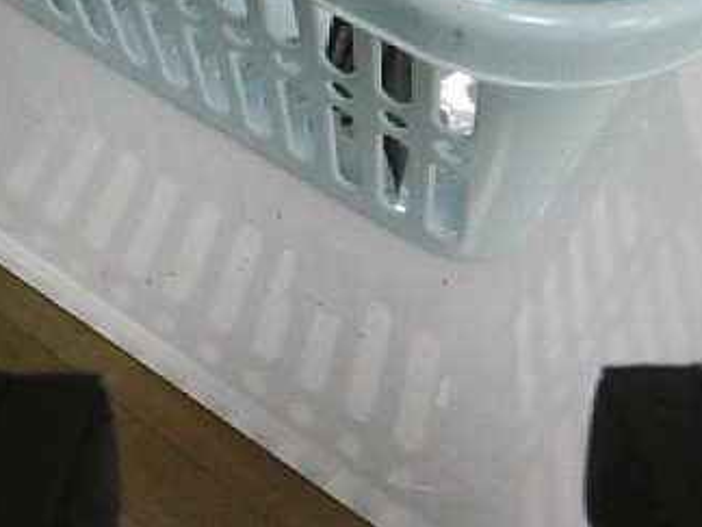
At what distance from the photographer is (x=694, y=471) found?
0.097 m

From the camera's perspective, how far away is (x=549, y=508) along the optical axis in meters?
0.360

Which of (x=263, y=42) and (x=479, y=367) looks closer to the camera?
(x=263, y=42)

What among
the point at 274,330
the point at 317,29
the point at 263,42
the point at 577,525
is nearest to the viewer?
the point at 317,29

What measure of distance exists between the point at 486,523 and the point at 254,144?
0.159m

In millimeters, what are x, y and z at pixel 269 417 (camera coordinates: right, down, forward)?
(-28, 52, 372)

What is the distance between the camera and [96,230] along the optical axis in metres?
0.401

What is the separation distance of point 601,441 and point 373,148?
232mm

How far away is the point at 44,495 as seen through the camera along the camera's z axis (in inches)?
3.60

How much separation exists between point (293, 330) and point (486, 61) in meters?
0.181

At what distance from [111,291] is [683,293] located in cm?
20.7

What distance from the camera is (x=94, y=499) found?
103 mm

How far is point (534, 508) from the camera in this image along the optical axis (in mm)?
360

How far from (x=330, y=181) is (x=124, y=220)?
81 millimetres

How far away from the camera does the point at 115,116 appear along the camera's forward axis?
42.2 centimetres

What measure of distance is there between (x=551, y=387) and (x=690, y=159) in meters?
0.110

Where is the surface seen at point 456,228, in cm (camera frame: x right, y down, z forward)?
(3.7, -1.2, 37.2)

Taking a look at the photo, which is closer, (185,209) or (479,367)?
(479,367)

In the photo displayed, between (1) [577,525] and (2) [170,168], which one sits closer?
(1) [577,525]

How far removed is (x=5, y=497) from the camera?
3.60 inches

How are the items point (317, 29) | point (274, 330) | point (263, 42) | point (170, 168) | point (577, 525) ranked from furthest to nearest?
point (170, 168) → point (274, 330) → point (577, 525) → point (263, 42) → point (317, 29)

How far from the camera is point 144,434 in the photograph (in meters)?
1.156

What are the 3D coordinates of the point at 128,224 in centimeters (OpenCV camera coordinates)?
(-8.4, -1.5, 40.2)
